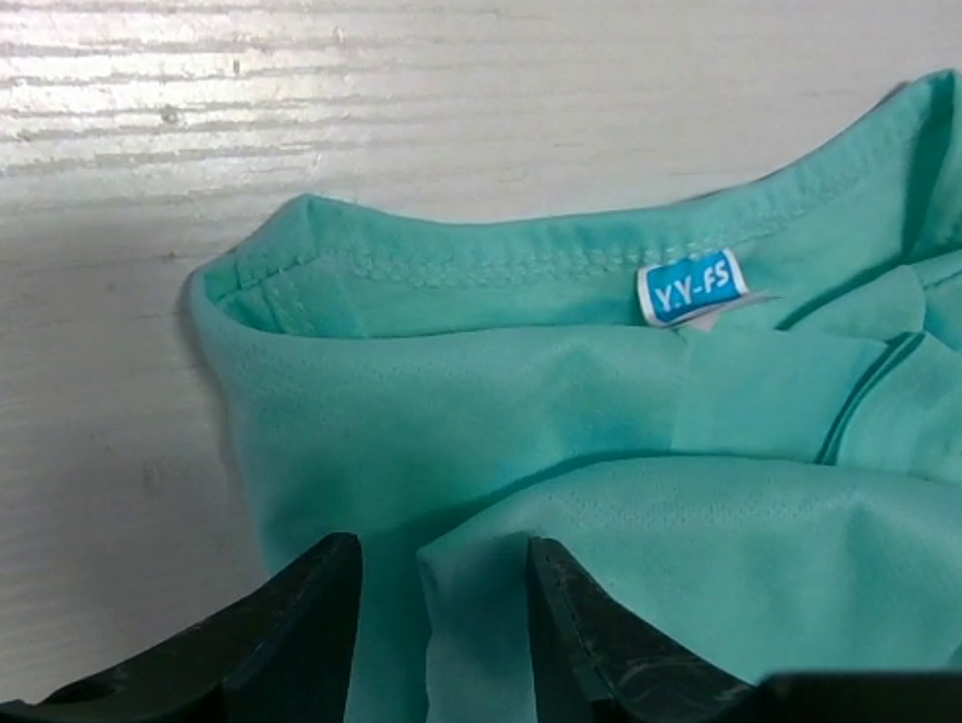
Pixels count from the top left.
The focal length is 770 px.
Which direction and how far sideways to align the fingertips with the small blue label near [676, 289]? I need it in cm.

right by 5.0

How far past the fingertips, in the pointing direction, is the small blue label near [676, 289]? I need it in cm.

5.5

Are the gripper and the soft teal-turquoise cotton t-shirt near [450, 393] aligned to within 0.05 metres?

Yes.

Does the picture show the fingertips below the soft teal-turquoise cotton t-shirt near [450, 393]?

Yes.

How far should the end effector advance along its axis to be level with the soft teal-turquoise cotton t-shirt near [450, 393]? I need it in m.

0.022

